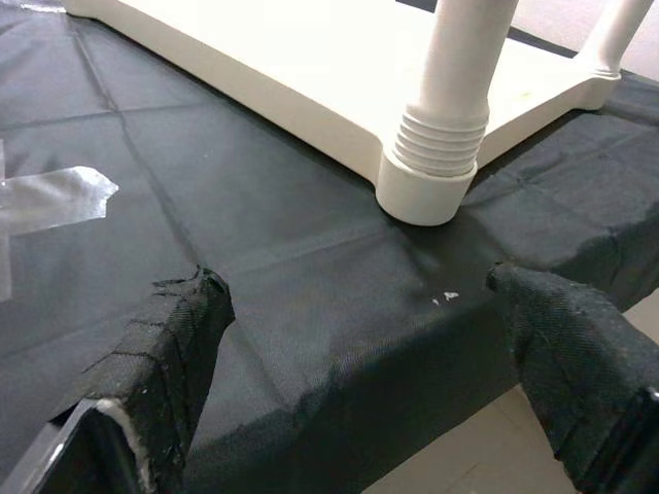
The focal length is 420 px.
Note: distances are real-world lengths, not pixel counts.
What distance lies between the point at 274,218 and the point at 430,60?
130 mm

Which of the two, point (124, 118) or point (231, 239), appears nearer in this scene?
point (231, 239)

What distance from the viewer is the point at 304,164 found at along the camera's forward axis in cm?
32.2

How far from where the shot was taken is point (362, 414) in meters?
0.201

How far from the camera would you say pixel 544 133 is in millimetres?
415

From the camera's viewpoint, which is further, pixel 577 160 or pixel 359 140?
pixel 577 160

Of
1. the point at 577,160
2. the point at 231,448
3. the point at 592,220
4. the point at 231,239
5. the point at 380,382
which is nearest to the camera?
the point at 231,448

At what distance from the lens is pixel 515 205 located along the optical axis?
310 millimetres

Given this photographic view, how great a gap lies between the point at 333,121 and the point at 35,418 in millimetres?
242

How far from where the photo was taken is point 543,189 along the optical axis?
1.089 feet

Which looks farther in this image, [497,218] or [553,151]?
[553,151]

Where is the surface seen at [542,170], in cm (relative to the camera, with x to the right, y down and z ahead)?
(17.7, -6.6, 35.6)

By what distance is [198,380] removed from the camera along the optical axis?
0.082 metres

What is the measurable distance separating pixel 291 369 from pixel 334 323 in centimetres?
3.4

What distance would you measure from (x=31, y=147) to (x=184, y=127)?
0.111 meters

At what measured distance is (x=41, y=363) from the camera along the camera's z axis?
0.171 meters

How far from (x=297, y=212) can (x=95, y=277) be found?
123 mm

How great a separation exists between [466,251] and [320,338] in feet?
0.377

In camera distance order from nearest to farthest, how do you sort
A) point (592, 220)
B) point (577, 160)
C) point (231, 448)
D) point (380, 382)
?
1. point (231, 448)
2. point (380, 382)
3. point (592, 220)
4. point (577, 160)

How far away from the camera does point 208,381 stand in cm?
8.8

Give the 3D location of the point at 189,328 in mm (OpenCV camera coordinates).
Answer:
(-27, 15, 78)

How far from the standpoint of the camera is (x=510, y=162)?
36.0cm

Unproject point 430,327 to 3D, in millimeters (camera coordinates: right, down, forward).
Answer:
(49, 41, 213)
